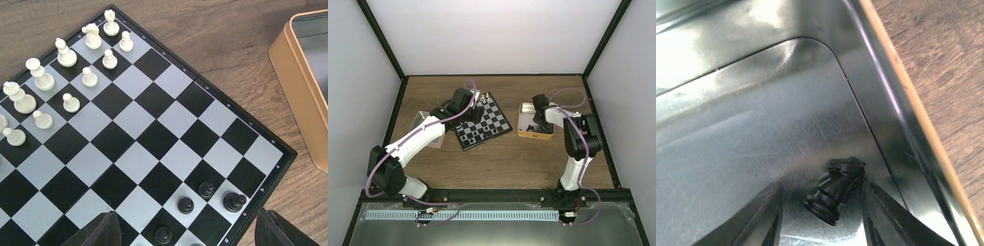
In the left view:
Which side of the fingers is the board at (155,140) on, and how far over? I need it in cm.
3.3 cm to the left, roughly.
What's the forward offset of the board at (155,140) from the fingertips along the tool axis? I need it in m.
I'd say 0.182 m.
